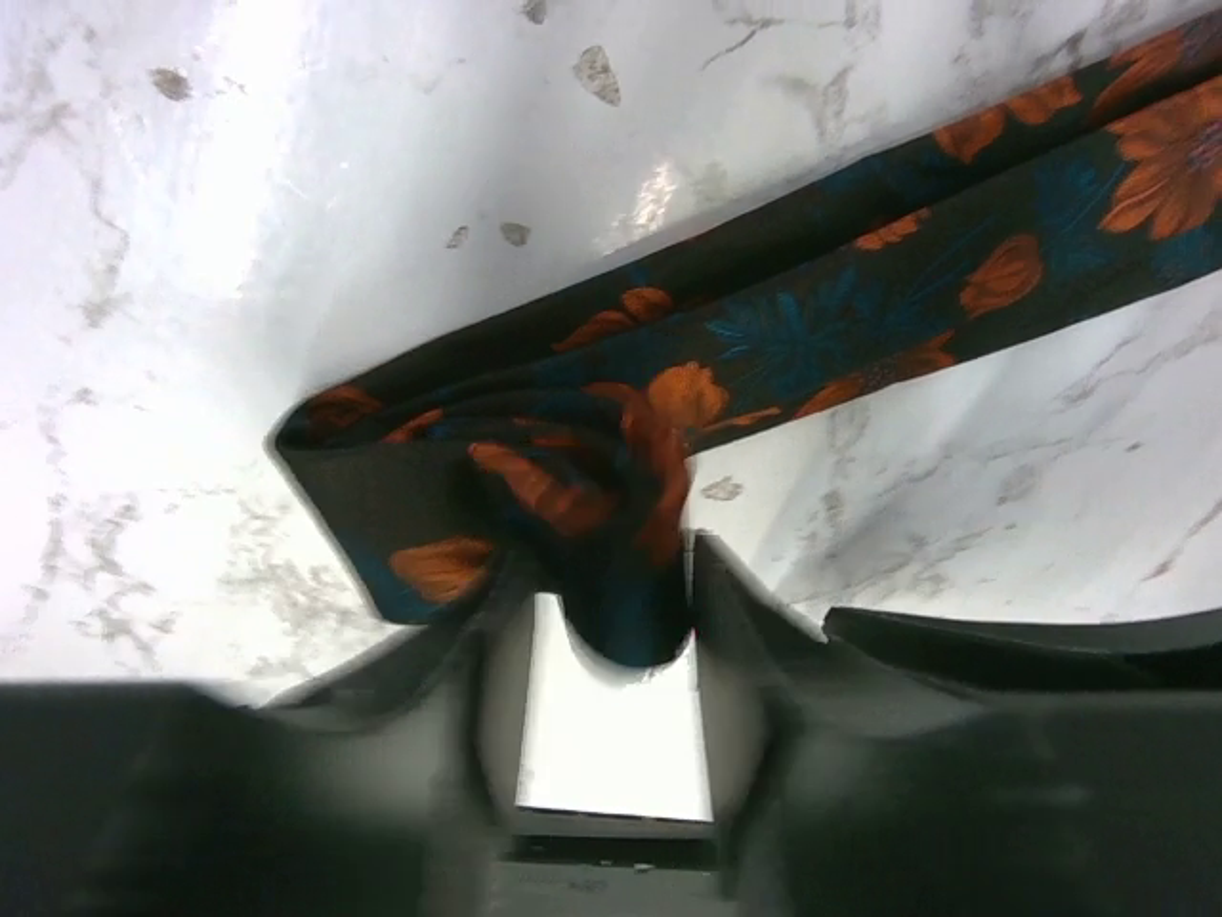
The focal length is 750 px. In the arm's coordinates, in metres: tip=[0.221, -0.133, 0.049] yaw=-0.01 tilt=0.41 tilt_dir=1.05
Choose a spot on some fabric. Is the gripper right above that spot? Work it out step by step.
Fabric: pixel (1054, 209)
Going straight down, the gripper lands at: (613, 554)
Error right in the image ≈ 0.101 m
Error up in the image ≈ 0.058 m
Image right, in the arm's axes = (cos(yaw), sin(yaw)) = (cos(-0.01), sin(-0.01)) = (1.000, -0.010)
Image up, in the arm's axes = (-sin(yaw), cos(yaw)) = (0.010, 1.000)
Move = error right × image right + error up × image up = 0.101 × (1.000, -0.010) + 0.058 × (0.010, 1.000) = (0.102, 0.057) m
Goal = tip + move = (0.221, -0.133) + (0.102, 0.057) = (0.323, -0.076) m
Length of the move = √(0.102² + 0.057²) = 0.117 m
Lined up (within 0.02 m)? 0.117 ≥ 0.02, so no
